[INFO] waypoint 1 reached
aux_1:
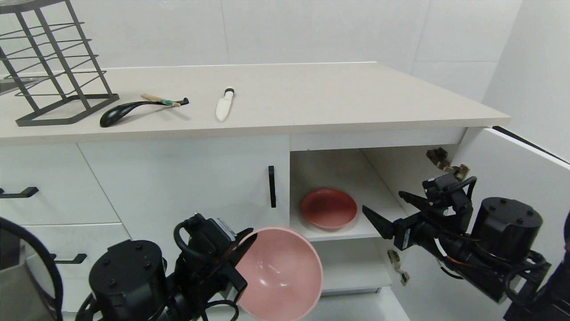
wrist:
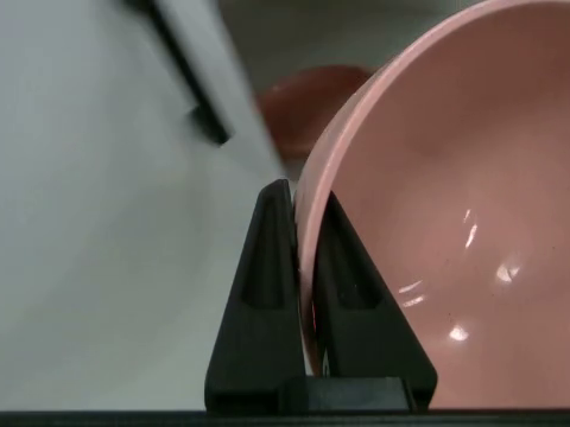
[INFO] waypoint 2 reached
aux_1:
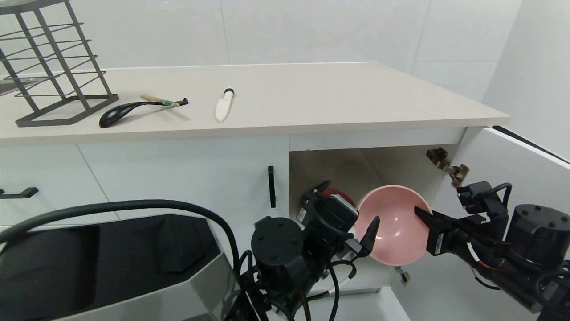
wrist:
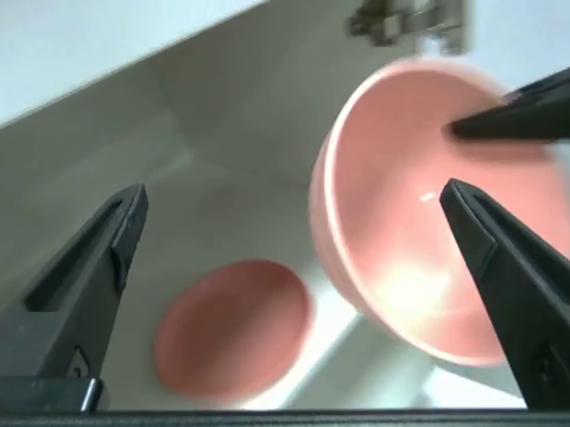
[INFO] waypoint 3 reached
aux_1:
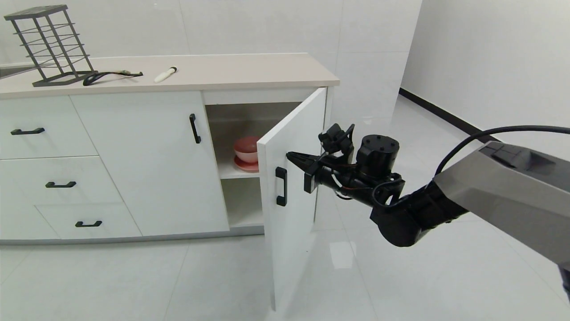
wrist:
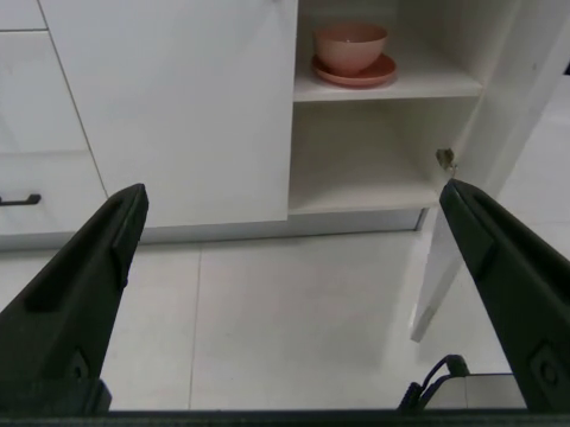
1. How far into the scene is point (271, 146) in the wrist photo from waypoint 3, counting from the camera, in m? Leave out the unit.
0.770
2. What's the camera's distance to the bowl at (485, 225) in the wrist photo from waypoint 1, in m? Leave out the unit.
0.165
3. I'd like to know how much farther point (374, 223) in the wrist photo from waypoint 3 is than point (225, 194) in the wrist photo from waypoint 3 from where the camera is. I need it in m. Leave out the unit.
0.176
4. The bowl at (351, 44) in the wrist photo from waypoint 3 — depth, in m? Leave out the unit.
0.718
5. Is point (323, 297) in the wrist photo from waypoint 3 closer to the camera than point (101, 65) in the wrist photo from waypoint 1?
No
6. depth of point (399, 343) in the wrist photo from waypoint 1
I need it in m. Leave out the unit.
0.071
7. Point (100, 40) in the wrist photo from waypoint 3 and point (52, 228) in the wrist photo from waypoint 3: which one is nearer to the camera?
point (100, 40) in the wrist photo from waypoint 3
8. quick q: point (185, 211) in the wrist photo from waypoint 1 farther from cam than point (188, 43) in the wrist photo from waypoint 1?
Yes
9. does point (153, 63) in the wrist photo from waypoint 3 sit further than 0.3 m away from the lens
Yes
